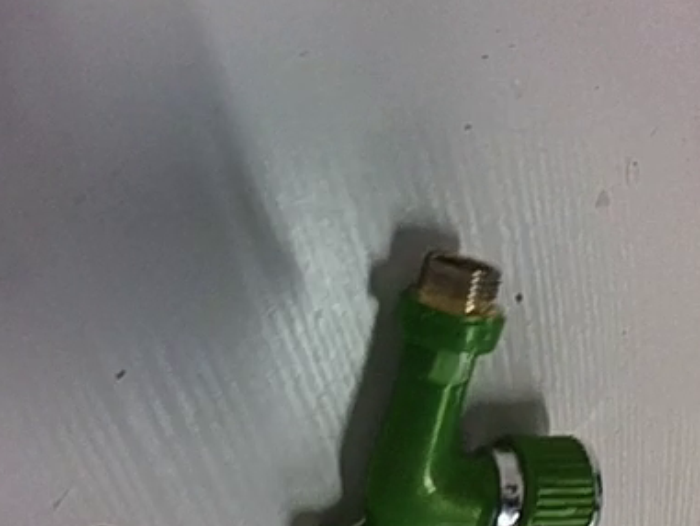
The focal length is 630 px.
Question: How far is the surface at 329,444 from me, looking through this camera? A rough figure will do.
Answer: Around 0.17 metres

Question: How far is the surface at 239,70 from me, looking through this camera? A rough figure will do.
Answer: Around 0.14 metres

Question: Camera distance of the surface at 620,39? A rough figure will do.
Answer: Around 0.17 metres

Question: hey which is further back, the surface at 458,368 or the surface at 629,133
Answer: The surface at 629,133

